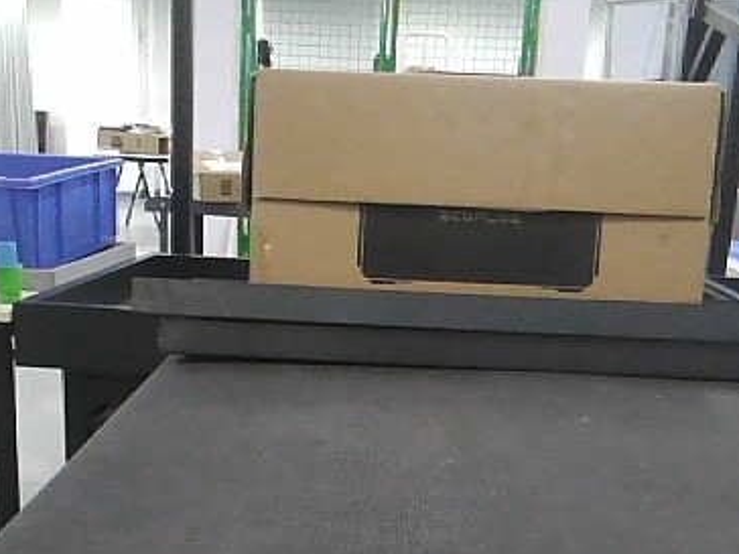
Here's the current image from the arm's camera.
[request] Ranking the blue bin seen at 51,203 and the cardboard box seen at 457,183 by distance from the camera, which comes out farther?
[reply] The blue bin is the farther one.
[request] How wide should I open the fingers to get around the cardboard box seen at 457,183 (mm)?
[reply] Best guess: 210 millimeters.
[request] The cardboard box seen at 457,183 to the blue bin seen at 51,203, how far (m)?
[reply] Approximately 0.850 meters.
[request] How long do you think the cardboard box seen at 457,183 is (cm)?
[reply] I'd say 45.9 centimeters.
